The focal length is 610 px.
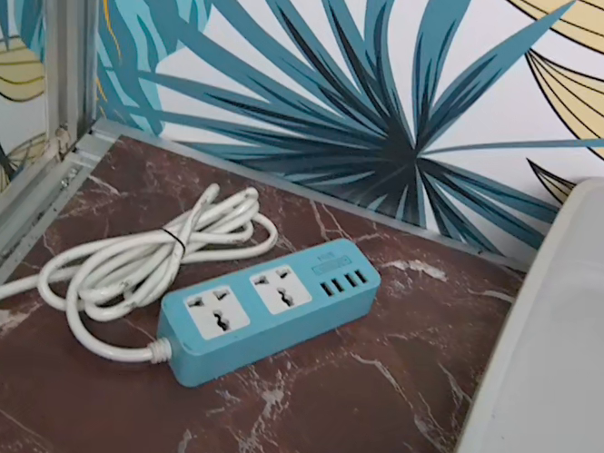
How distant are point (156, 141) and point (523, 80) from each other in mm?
333

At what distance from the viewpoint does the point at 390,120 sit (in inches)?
20.78

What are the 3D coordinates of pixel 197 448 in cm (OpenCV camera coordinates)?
(-6.1, 12.0, 36.2)

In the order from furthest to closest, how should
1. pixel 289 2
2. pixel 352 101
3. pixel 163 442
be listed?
pixel 352 101 → pixel 289 2 → pixel 163 442

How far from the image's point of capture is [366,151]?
0.550m

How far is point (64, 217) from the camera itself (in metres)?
0.457

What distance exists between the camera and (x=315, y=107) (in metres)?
0.535

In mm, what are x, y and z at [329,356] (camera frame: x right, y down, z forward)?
(19, 83, 429)

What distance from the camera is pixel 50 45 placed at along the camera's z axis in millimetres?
515

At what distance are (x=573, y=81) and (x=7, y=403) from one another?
1.477 feet

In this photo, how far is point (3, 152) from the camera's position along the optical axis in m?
0.511

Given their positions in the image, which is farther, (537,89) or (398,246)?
(398,246)

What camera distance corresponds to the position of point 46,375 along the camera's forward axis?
0.369 m

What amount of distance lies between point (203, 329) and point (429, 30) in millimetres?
277

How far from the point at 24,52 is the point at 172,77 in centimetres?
12.3

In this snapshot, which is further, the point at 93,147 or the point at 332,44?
the point at 93,147

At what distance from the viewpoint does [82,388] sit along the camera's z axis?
0.370m

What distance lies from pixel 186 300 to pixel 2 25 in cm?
24.8

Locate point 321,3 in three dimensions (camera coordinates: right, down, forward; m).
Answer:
(0.015, -0.169, 0.481)

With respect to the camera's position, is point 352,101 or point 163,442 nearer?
point 163,442

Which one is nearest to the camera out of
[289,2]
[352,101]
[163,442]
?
[163,442]

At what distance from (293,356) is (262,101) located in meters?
0.225

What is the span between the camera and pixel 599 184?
49.9cm
